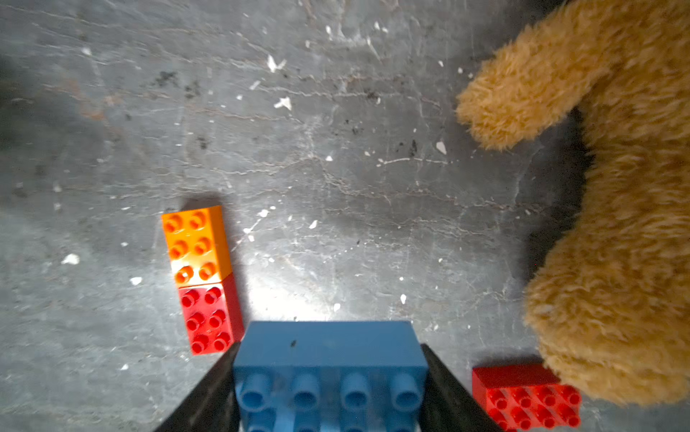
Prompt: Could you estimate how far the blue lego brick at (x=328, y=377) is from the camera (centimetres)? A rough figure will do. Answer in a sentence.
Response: From where the picture was taken, the blue lego brick at (x=328, y=377) is about 7 cm away.

